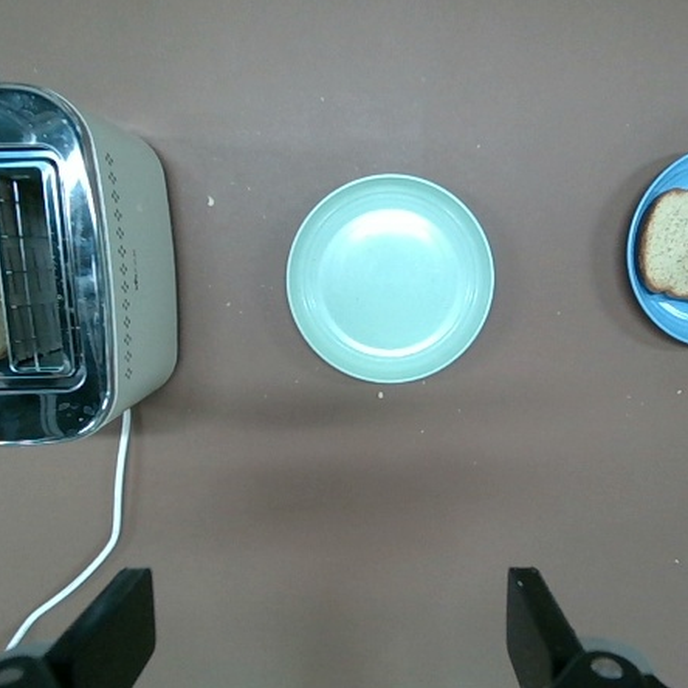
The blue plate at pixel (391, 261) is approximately 19.7 cm in width.
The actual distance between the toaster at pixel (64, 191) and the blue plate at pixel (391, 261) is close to 29.3 cm.
